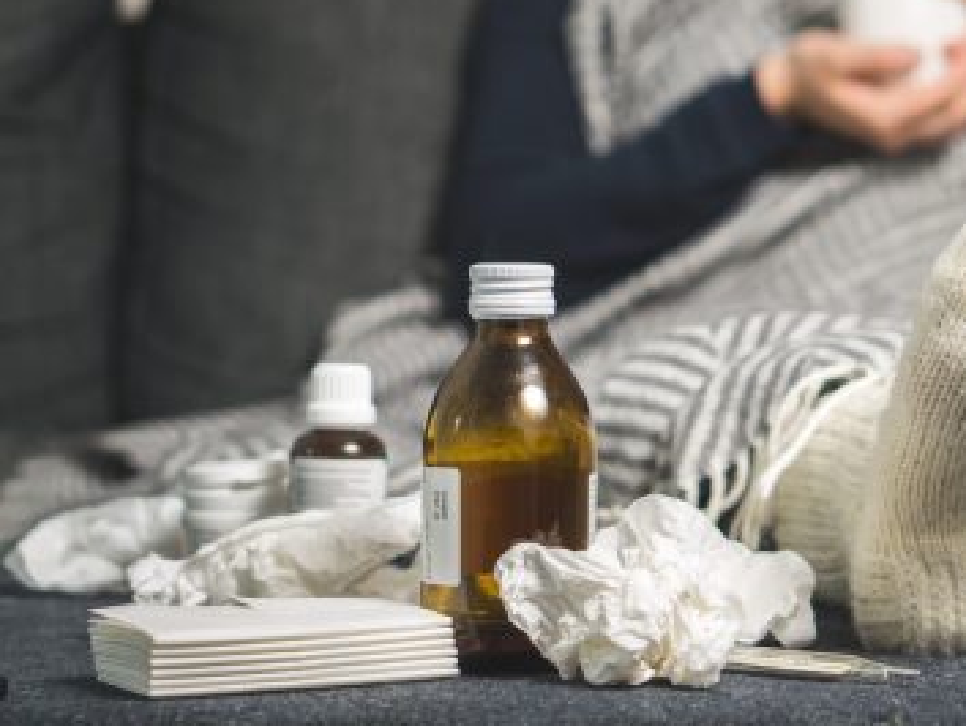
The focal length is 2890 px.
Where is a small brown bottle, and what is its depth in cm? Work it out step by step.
Position in the image: (503, 459)
Endpoints: (481, 667), (525, 263)
Apparent span = √((525 - 481)² + (667 - 263)²) = 406 px
Real span ≈ 15.6 cm
Depth = focal length × real span / apparent span = 2890 × 15.6 / 406 = 111.0 cm
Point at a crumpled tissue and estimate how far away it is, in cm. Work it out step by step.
Position in the image: (653, 599)
Endpoints: (503, 599), (811, 596)
Apparent span = √((811 - 503)² + (599 - 596)²) = 308 px
Real span ≈ 11.6 cm
Depth = focal length × real span / apparent span = 2890 × 11.6 / 308 = 108.8 cm
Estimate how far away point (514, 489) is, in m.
1.113
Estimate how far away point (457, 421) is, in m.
1.111
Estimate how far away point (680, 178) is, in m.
1.695
